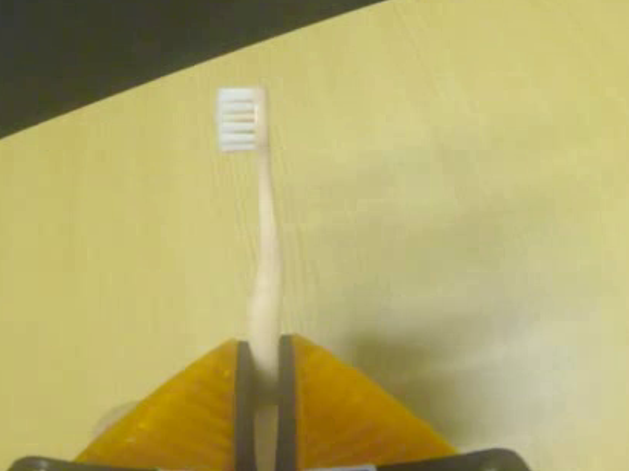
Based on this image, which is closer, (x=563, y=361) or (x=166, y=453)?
(x=166, y=453)

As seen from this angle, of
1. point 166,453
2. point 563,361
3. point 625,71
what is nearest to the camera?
point 166,453

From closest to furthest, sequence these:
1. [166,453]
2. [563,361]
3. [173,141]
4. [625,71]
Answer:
[166,453]
[563,361]
[625,71]
[173,141]

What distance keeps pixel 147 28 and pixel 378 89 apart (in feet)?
0.730

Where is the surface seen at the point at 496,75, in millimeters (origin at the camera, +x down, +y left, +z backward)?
(-123, -135, -321)

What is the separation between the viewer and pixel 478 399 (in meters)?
0.259

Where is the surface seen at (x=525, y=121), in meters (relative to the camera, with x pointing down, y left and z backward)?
(-0.080, -0.145, -0.305)

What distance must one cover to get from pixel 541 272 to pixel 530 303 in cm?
2.2

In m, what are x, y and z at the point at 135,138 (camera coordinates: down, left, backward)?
(-0.088, 0.148, -0.380)

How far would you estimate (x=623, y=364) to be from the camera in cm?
24.0

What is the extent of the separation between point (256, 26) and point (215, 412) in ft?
1.290

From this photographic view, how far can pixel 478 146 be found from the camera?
1.015ft

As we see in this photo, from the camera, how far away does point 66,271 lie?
34.8 centimetres

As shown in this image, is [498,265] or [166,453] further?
[498,265]

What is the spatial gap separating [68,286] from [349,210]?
22.0 centimetres

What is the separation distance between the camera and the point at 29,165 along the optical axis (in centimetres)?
39.9

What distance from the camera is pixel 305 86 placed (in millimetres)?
360

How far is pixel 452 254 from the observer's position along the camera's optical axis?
291mm

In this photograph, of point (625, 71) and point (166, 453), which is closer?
point (166, 453)

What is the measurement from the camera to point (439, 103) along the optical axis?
326 millimetres

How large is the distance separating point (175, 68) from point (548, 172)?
35.2cm

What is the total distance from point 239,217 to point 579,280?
0.738ft

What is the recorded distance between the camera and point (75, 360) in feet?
1.051
